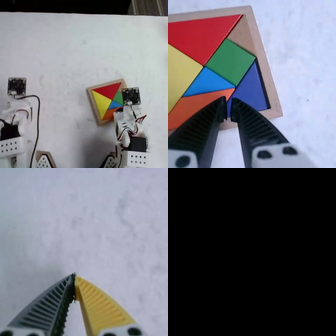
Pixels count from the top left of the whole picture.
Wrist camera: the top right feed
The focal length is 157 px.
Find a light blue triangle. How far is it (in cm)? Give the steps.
Pixel: (208, 82)
Edge pixels: (204, 67), (209, 92)
Size in the image = √((209 − 204)² + (92 − 67)²) = 25 px
Actual size ≈ 2.3 cm
Depth = focal length × actual size ÷ size in the image = 157 × 2.3 ÷ 25 = 14.4 cm
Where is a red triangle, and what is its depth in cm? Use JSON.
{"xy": [194, 35], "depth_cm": 15.2}
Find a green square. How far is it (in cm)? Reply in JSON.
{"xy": [229, 61], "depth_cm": 14.7}
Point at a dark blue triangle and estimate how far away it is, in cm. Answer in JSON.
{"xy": [250, 87], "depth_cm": 14.4}
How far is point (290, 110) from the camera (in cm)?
15.2
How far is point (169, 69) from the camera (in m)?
0.14
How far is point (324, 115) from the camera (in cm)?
15.3
